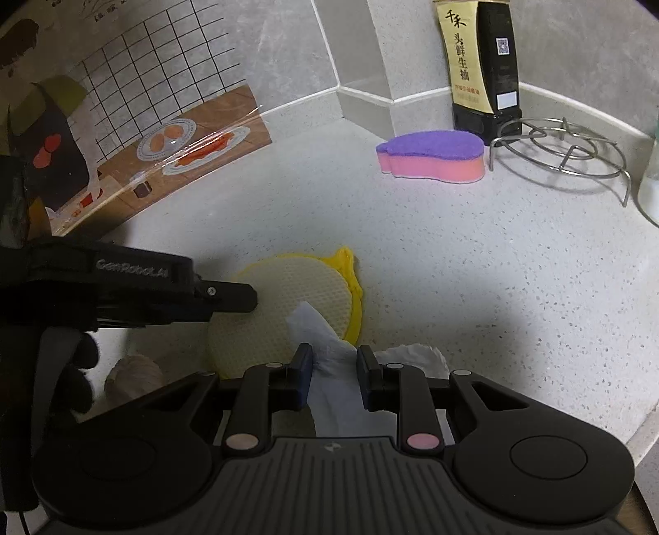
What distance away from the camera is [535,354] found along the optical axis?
12.1cm

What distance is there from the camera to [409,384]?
0.08 m

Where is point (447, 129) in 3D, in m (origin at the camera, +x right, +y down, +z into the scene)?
(0.158, -0.190, 0.343)

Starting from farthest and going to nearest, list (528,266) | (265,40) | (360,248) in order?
(265,40)
(360,248)
(528,266)

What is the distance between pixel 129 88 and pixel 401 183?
460mm

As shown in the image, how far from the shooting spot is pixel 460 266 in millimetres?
179

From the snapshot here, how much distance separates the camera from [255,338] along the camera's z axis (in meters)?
0.15

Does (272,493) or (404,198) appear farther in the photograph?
(404,198)

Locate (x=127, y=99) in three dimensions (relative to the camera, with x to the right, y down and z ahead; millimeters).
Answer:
(-335, -288, 353)

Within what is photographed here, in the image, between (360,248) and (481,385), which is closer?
(481,385)

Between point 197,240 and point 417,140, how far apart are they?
256 millimetres

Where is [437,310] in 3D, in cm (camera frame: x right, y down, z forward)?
(6.1, 2.1, 16.1)

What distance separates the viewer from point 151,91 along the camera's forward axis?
0.36 metres

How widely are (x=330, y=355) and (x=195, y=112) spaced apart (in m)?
0.47

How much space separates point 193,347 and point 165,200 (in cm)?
37.8

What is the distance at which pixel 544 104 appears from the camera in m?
0.26

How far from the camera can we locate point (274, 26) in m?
0.36

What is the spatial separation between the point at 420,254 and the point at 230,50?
450 millimetres

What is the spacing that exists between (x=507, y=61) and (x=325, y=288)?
322mm

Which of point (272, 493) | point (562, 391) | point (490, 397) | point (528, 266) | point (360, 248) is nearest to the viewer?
point (272, 493)

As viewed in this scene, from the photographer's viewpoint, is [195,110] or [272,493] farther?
[195,110]

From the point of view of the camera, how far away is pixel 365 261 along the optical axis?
20.7 cm

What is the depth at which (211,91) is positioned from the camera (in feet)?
1.32
